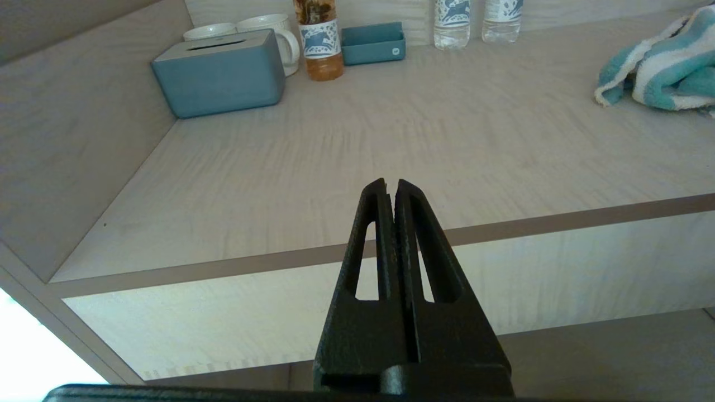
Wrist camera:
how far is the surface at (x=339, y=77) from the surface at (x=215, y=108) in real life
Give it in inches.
About 8.1 in, straight-line.

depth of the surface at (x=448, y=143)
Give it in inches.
The surface at (x=448, y=143) sits about 15.5 in away.

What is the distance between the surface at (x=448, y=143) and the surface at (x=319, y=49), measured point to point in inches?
approx 11.5 in

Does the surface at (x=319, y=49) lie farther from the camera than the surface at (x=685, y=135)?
yep

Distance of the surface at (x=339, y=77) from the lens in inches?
The depth is 23.7 in.

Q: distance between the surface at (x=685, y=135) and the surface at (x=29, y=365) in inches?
roughly 26.2 in

